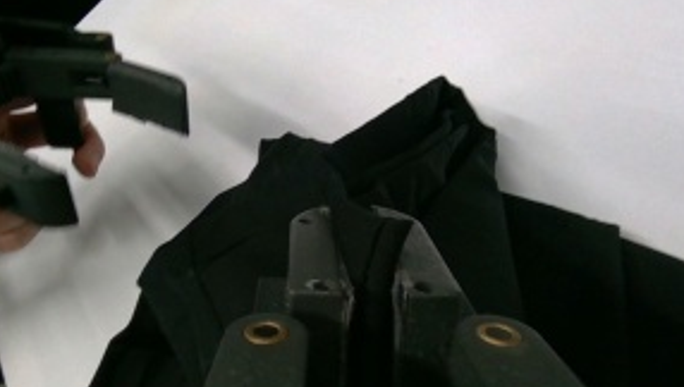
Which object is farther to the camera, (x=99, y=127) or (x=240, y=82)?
(x=99, y=127)

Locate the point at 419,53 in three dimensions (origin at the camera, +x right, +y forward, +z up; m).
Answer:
(0.036, 0.252, 0.066)

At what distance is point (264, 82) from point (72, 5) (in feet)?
1.338

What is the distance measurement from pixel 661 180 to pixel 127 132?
0.299 meters

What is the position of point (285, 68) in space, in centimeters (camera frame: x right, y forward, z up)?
(-3.3, 29.7, 7.1)

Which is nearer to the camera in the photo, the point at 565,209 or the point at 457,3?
the point at 565,209

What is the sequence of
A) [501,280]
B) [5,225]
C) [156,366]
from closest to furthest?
1. [501,280]
2. [156,366]
3. [5,225]

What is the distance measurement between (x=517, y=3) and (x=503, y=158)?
0.279ft

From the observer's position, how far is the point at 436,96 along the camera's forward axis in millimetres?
209

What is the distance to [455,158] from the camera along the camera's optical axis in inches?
7.92

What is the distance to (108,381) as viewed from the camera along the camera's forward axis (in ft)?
0.658

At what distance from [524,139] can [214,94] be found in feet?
0.629

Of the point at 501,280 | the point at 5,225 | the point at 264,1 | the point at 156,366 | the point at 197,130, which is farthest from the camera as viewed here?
the point at 264,1

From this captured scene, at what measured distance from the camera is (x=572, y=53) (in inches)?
8.34

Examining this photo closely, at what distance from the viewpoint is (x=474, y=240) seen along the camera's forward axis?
171mm

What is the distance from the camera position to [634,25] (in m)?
0.206

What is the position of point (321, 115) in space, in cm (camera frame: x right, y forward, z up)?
(-1.1, 25.9, 3.8)

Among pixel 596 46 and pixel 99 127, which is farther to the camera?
pixel 99 127

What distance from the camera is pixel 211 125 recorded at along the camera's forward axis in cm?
29.9

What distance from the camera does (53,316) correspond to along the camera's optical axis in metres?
0.269

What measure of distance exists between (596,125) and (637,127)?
0.012 metres

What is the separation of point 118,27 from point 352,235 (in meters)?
0.440

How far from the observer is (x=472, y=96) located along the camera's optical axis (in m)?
0.223
